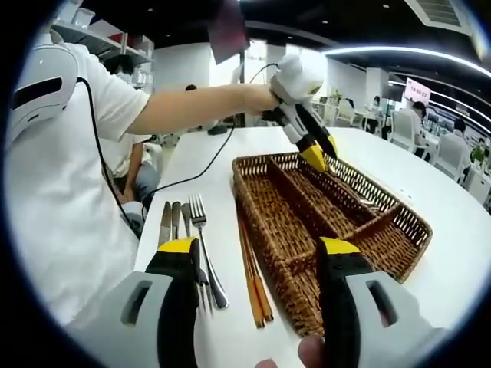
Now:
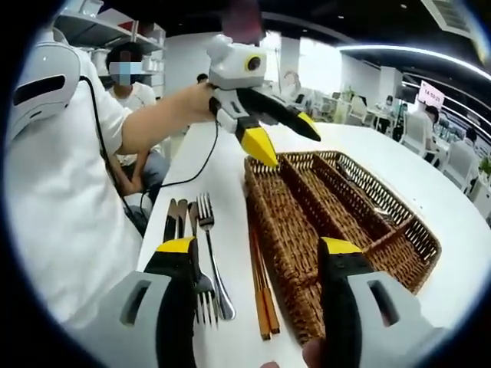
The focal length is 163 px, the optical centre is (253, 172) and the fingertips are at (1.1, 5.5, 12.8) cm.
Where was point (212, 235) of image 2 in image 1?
[204, 231]
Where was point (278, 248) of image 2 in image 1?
[267, 240]
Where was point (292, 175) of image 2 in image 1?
[278, 175]
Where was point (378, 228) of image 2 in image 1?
[364, 217]
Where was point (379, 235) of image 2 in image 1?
[364, 222]
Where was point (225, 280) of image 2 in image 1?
[218, 271]
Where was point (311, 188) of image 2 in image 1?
[296, 186]
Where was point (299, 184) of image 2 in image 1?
[285, 182]
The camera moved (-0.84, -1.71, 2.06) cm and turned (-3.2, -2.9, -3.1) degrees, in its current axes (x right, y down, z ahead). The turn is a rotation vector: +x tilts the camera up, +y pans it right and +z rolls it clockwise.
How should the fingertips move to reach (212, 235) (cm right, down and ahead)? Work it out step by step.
In image 1: (204, 231)
Lens distortion: small
Corrected for the turn = (204, 231) rotated by (3.2, 2.9, 3.1) degrees = (211, 218)
Disparity in y = 218 - 235 = -17 px
Pixels from centre = 218 - 172 = 46 px
Depth = (focal length × move down - pixels from centre × move ahead) / disparity = (163 × (-1.71) - 46 × 2.06) / (-17) = (-278.73 - 94.76) / (-17) = -373.49 / (-17) = 22.0 cm
Right of the camera ≈ -6.0 cm
Down from the camera ≈ 9.3 cm
Offset = (right, down, depth) - fingertips = (-6.0, 9.3, 22.0) - (1.1, 5.5, 12.8) = (-7.1, 3.8, 9.2) cm
Between the fingers? no
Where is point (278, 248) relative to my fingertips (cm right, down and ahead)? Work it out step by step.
In image 1: (267, 240)
Lens distortion: too large to triangulate
Depth by eye ≈ 15.4 cm
Right of the camera ≈ 2.5 cm
Down from the camera ≈ 7.8 cm
Offset = (right, down, depth) - fingertips = (2.5, 7.8, 15.4) - (1.1, 5.5, 12.8) = (1.4, 2.3, 2.6) cm
Between the fingers? no
